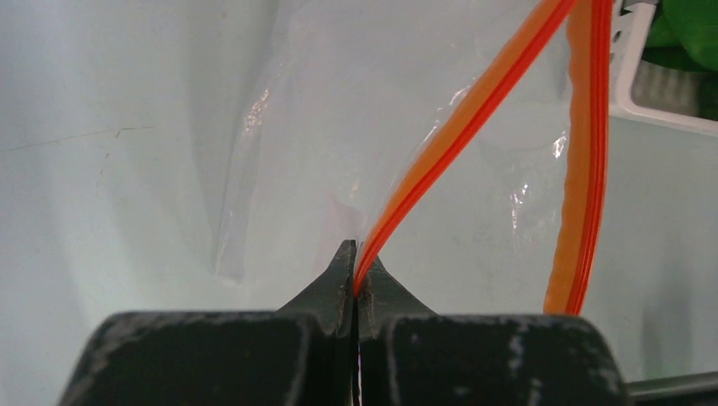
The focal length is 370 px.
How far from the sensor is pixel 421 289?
34.5cm

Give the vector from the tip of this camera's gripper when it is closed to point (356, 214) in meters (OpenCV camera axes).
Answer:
(-0.003, -0.009, 0.175)

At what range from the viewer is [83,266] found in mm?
314

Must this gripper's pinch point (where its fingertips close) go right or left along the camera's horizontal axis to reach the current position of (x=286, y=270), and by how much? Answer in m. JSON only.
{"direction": "left", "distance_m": 0.066}

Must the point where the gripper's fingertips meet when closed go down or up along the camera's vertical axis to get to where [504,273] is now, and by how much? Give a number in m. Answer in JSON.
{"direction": "down", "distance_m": 0.049}

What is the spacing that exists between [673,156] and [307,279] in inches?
14.15

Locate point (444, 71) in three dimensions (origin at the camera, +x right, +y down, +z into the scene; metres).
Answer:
(0.069, -0.111, 0.306)

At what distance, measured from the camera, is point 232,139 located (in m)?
0.30

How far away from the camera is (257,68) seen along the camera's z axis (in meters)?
0.29

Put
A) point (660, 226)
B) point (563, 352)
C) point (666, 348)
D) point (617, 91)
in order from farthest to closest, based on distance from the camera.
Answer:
point (666, 348), point (660, 226), point (617, 91), point (563, 352)

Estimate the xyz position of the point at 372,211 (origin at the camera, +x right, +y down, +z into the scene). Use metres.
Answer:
(0.010, 0.008, 0.326)

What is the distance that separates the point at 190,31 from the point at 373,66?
0.479 ft

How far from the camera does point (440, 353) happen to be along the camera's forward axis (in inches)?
1.26

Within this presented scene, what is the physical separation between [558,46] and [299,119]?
0.23 m

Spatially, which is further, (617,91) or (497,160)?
(497,160)

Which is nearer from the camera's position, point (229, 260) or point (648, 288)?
point (229, 260)

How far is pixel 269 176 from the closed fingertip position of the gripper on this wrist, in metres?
0.18

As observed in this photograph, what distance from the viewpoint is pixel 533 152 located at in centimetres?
32.5

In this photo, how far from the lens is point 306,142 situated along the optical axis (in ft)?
1.01

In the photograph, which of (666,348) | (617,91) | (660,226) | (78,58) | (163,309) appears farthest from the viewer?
(666,348)

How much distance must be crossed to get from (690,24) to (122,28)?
41.6 cm

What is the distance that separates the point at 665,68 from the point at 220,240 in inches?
16.38

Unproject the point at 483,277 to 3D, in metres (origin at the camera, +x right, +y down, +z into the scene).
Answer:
(0.116, 0.070, 0.348)

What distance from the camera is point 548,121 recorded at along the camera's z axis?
320mm

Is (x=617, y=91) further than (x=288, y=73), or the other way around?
(x=288, y=73)

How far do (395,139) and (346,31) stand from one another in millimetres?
95

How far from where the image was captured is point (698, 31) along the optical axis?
0.26 meters
